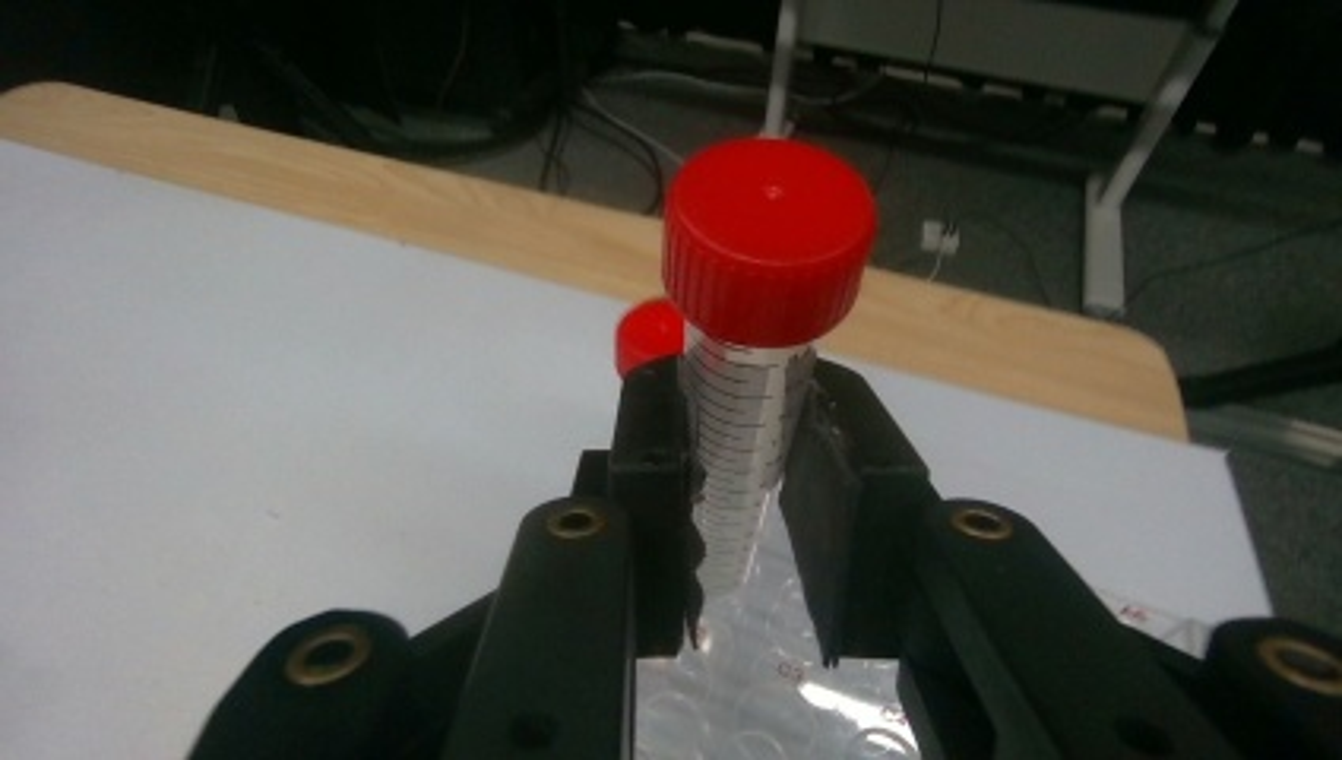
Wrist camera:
The physical width of the red screw cap @ (770,207) comes out to 1.7 cm.
